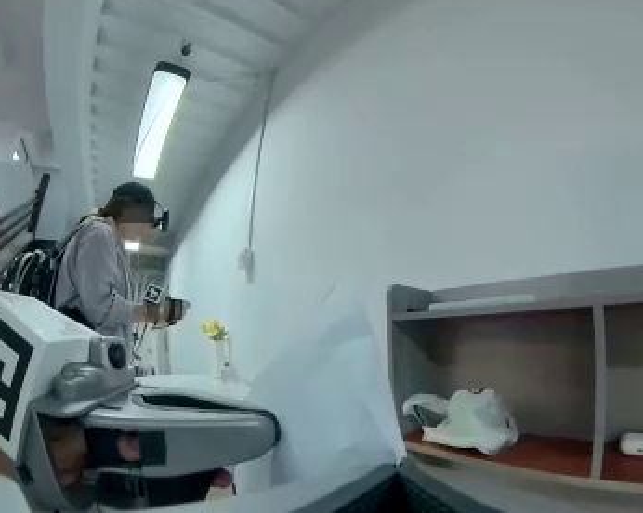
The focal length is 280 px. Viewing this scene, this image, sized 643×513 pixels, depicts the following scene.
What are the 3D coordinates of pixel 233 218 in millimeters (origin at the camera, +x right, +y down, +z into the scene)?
(-531, -235, 1782)

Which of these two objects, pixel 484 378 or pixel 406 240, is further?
pixel 406 240

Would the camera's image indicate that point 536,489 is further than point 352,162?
No

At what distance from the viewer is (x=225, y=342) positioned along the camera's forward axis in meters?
1.570

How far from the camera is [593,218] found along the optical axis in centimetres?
31.4

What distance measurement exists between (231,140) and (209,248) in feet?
2.720

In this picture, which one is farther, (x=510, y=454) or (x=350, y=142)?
(x=350, y=142)

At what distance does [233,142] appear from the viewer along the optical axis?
218.2 cm

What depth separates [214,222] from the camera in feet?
7.146

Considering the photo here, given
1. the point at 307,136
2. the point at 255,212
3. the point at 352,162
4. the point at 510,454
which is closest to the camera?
the point at 510,454

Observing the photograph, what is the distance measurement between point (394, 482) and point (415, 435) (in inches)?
15.20

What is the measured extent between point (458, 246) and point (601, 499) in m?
0.523

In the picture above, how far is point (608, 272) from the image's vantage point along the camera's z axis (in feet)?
0.905

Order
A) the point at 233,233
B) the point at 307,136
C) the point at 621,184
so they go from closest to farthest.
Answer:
the point at 621,184 → the point at 307,136 → the point at 233,233

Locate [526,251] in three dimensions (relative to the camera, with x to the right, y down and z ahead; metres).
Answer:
(0.339, -0.024, 0.396)

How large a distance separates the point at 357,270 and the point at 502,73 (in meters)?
0.587

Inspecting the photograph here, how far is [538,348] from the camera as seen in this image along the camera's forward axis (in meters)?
0.338

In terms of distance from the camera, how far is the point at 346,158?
0.901m

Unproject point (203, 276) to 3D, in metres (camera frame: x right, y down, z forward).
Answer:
(-0.925, 0.126, 2.258)

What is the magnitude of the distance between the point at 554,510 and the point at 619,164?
1.942 ft

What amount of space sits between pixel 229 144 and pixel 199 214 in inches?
30.54

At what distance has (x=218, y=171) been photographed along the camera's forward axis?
2.394 metres

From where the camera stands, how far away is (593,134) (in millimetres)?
334
